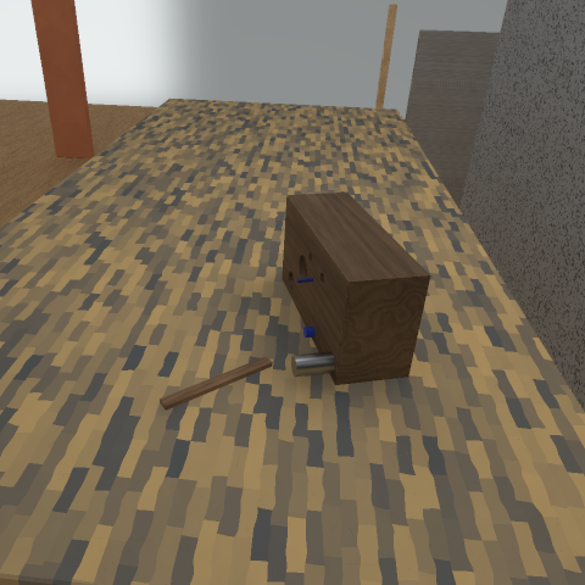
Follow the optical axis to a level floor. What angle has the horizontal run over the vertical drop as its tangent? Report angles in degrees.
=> 60°
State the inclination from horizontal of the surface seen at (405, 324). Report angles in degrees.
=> 90°
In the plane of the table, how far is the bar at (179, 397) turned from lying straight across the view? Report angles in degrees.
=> 38°
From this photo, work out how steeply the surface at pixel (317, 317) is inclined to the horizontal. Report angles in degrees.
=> 90°
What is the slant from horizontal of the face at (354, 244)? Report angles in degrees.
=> 0°
